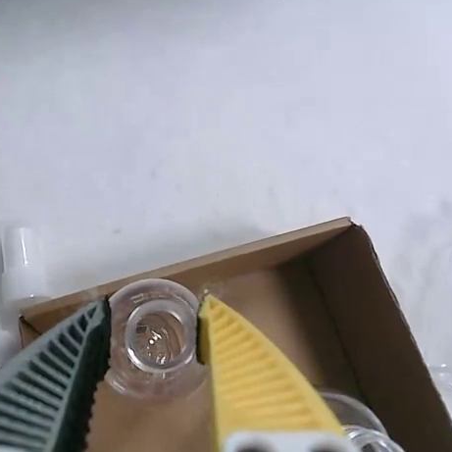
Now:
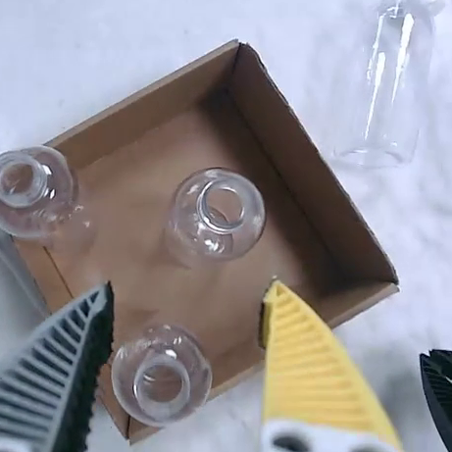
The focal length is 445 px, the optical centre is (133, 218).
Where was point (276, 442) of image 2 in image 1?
on the gripper
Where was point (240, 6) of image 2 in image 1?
[332, 167]
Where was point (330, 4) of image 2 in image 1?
[425, 187]
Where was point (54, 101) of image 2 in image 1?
[110, 220]
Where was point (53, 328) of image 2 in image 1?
on the gripper
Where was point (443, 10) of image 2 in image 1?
out of view
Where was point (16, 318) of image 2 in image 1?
out of view
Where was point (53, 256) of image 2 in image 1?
hidden
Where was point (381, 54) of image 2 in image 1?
out of view
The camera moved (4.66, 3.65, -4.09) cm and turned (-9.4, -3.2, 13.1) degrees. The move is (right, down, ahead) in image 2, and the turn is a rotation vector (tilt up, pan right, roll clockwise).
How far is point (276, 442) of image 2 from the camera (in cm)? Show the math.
Same point in image 1: it moves with the camera, so can't triangulate
Estimated depth ≈ 8.0 cm
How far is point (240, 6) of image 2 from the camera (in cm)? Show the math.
Same point in image 1: (332, 167)
Lens distortion: small
Corrected for the turn = (332, 167) rotated by (9.4, 3.2, -13.1) degrees = (345, 38)
Parallax in x = 345 − 240 = 105 px
Pixels from centre = 345 − 133 = 212 px
Depth = (focal length × move right − pixels from centre × move ahead) / parallax = (445 × 4.66 − 212 × (-4.09)) / 105 = (2073.7 − (-867.08)) / 105 = 2940.78 / 105 = 28.0 cm
